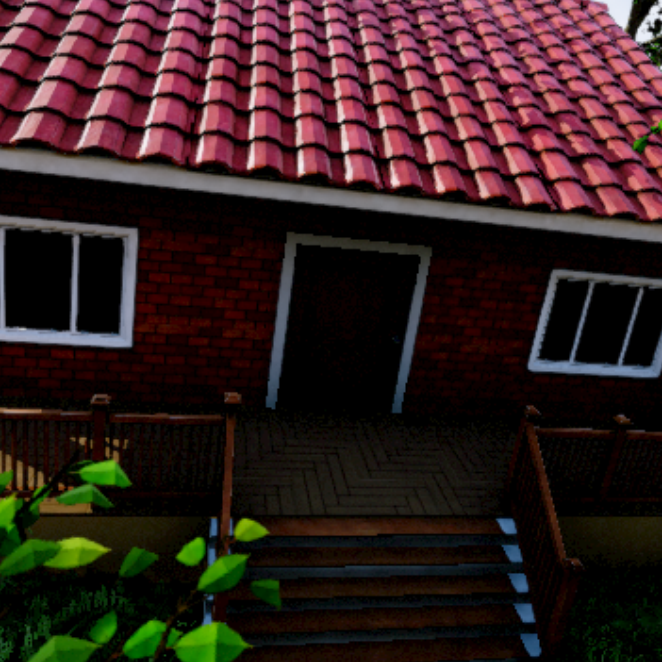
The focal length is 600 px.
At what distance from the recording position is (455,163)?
6.52 m

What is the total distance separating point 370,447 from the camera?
23.3ft

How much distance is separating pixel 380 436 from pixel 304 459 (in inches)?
43.1

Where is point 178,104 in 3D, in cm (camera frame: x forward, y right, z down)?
(615, -161, -240)

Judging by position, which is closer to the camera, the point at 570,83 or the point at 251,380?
the point at 251,380

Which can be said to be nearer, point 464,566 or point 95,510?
point 95,510

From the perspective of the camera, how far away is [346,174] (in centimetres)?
612

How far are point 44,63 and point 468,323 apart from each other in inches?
226

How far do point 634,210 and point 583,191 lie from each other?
0.60 meters

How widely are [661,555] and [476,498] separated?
89.6 inches

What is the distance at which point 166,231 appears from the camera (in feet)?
21.6

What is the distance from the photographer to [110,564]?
5.71 meters

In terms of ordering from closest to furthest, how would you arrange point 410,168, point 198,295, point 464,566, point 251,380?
point 464,566 < point 410,168 < point 198,295 < point 251,380

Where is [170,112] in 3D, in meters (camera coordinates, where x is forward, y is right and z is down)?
(6.01, -1.64, -2.26)

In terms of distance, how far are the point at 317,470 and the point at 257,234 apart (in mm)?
2650

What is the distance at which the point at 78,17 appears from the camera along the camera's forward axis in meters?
6.77

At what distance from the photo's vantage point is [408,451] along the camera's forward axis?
7.13 metres

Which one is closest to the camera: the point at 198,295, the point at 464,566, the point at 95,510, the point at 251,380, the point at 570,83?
the point at 95,510

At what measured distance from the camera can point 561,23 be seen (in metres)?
9.78

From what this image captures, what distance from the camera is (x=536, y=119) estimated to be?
748 centimetres

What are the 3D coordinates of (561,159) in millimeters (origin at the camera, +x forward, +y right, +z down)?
(7025, 2756, -2075)

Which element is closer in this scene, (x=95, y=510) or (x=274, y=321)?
(x=95, y=510)

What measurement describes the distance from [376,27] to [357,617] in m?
7.30
